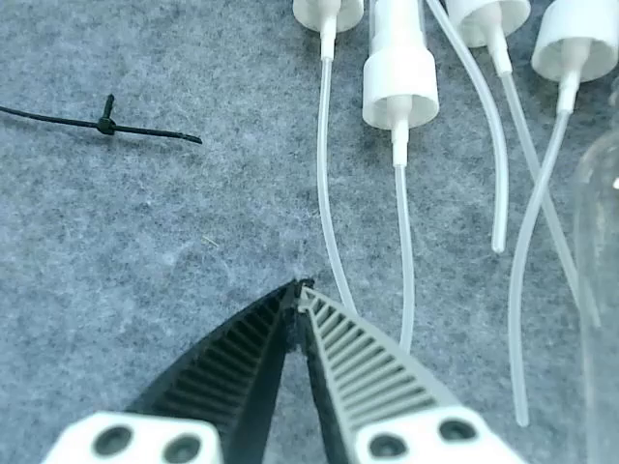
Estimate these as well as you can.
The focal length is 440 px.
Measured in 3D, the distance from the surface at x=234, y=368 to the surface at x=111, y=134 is 10 cm.
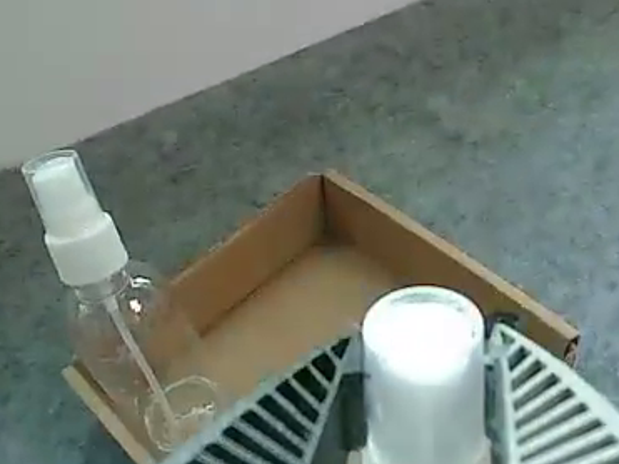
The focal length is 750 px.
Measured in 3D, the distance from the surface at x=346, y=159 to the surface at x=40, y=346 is 19 cm.
